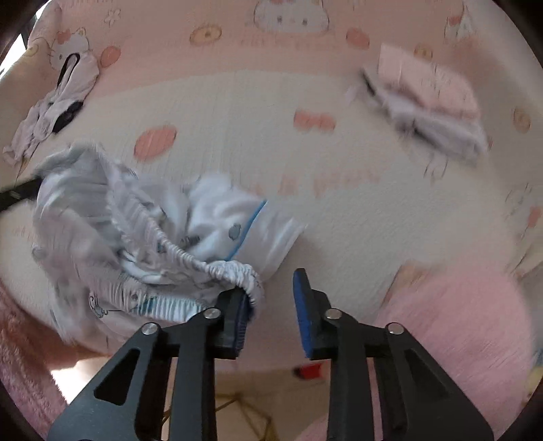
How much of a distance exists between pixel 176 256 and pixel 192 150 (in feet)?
0.481

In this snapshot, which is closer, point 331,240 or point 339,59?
point 331,240

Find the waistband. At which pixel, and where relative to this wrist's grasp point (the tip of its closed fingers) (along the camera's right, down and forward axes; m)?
(234,271), offset (-0.018, -0.015, -0.032)

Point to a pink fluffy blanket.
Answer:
(455, 322)

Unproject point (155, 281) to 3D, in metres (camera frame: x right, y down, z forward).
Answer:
(-0.066, 0.032, 0.104)

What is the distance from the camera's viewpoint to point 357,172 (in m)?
0.210

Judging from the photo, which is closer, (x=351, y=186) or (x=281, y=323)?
(x=281, y=323)

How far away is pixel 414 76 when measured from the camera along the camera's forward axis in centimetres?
22.2

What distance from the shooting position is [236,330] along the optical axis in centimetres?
7.0

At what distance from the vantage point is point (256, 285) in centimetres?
9.5

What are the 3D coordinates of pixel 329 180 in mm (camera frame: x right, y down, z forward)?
(59, -46, 202)

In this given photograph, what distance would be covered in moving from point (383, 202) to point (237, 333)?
0.649ft

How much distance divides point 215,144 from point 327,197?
0.426ft

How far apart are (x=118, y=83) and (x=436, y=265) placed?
23.81 inches

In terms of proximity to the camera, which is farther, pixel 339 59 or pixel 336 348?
pixel 339 59

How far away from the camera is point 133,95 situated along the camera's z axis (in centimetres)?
24.1

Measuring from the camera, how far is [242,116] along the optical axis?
0.226m

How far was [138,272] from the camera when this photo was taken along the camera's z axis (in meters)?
0.105

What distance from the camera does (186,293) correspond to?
0.350ft
